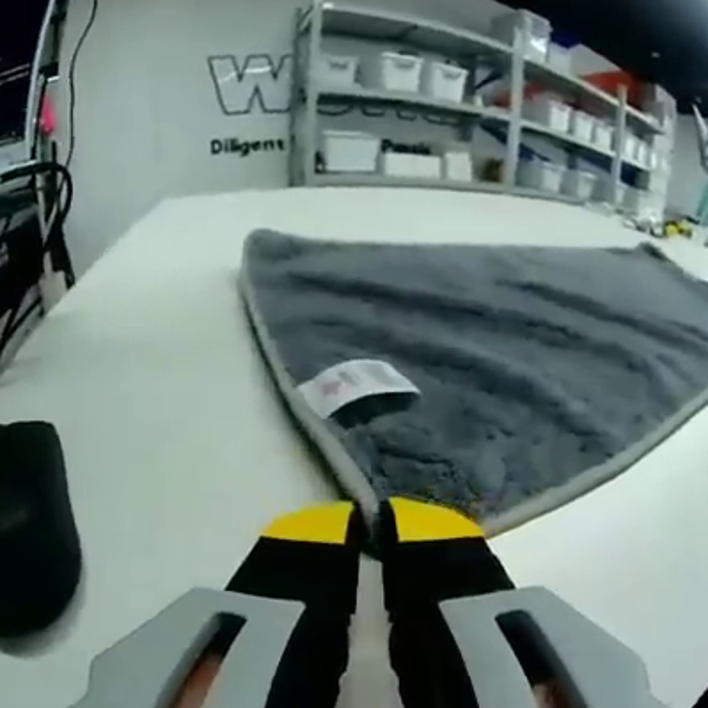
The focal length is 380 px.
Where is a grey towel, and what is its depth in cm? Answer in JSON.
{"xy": [517, 345], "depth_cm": 23.4}
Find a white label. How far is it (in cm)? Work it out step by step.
Pixel: (357, 387)
Endpoints: (306, 397), (398, 372)
Size in the image = √((398 − 306)² + (397 − 372)²) = 95 px
Physical size ≈ 4.5 cm
Depth = focal length × physical size / size in the image = 380 × 4.5 / 95 = 18.0 cm
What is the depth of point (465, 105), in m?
2.086
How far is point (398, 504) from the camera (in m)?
0.100
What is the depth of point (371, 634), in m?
0.080
